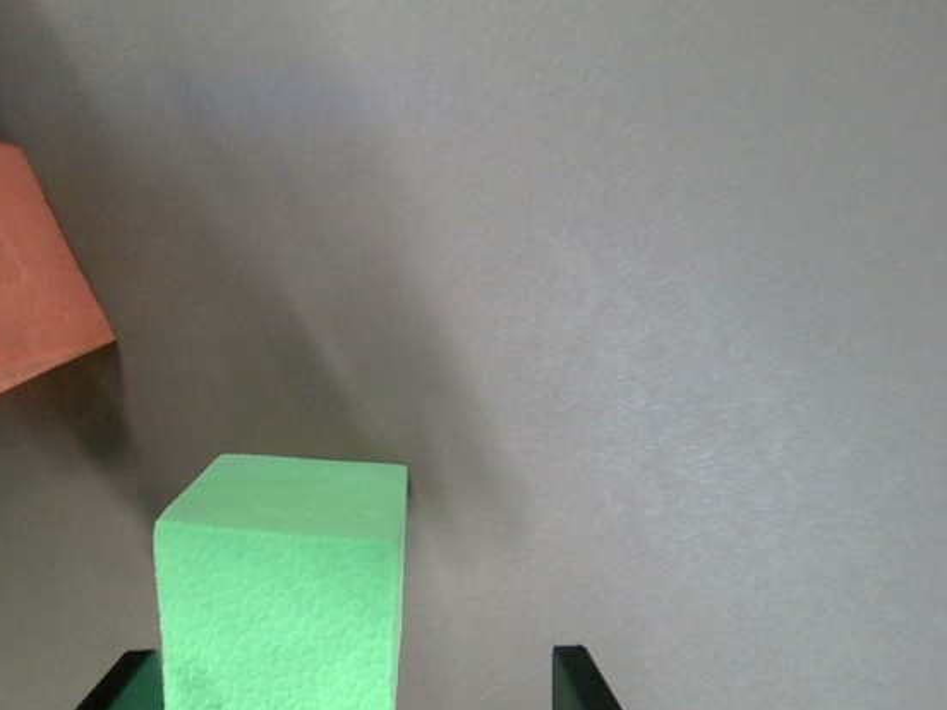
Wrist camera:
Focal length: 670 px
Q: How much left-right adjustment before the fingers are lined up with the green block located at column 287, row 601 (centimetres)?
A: left by 1.6cm
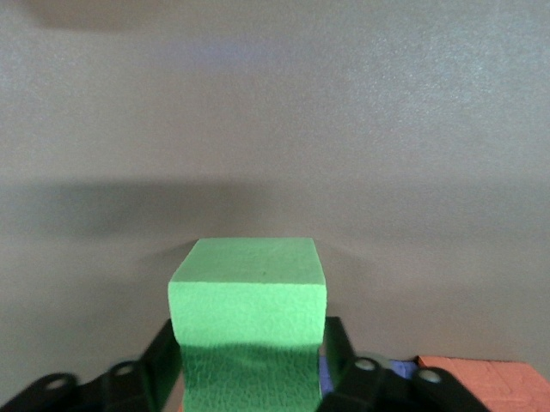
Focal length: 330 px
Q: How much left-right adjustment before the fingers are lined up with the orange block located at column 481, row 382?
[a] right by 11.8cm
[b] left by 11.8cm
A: a
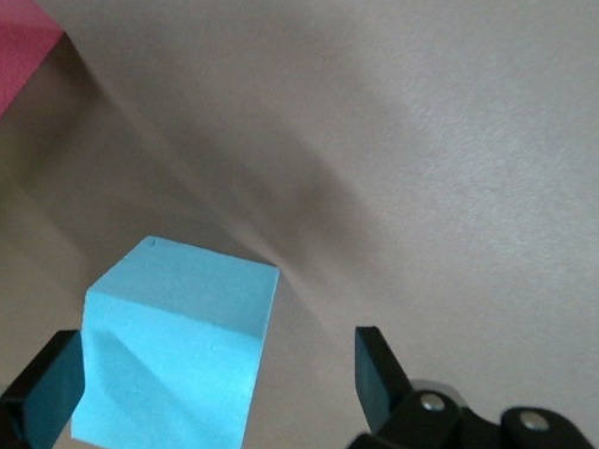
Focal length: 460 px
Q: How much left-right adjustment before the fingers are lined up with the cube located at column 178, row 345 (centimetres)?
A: left by 1.2cm
